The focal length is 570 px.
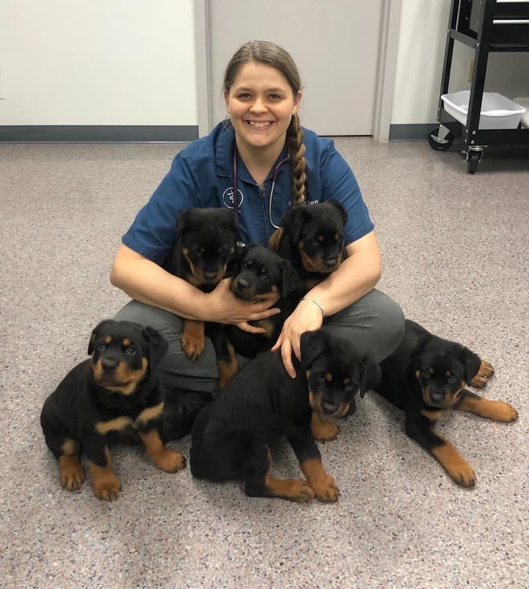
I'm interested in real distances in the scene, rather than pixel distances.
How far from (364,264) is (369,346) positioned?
225mm

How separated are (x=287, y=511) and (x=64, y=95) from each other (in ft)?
11.3

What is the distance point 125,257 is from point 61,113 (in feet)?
9.30

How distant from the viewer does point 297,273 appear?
1573 mm

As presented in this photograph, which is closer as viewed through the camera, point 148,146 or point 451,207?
point 451,207

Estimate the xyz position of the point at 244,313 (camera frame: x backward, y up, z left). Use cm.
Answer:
(-149, -5, 5)

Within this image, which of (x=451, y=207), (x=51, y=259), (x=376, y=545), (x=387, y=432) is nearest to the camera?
(x=376, y=545)

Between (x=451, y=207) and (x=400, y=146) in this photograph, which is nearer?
(x=451, y=207)

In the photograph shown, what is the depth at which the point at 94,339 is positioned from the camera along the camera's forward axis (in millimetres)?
1301

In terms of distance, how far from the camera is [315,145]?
162 centimetres

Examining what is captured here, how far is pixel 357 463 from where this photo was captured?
1473 mm

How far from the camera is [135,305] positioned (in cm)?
155

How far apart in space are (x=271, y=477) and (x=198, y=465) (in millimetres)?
181

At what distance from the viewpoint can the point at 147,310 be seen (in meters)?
1.53

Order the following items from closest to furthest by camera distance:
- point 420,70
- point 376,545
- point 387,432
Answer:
point 376,545 → point 387,432 → point 420,70

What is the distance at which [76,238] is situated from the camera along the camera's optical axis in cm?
270

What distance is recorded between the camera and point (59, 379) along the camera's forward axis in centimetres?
175

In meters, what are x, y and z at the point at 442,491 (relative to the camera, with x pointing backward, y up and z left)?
(-1.38, -0.48, -0.43)

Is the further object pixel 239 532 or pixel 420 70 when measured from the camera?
pixel 420 70

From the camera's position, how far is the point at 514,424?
1.57 metres

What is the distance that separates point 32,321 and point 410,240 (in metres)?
1.67

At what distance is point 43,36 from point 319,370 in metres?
3.44

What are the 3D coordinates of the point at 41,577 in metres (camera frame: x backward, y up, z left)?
(-1.18, -0.59, 0.46)
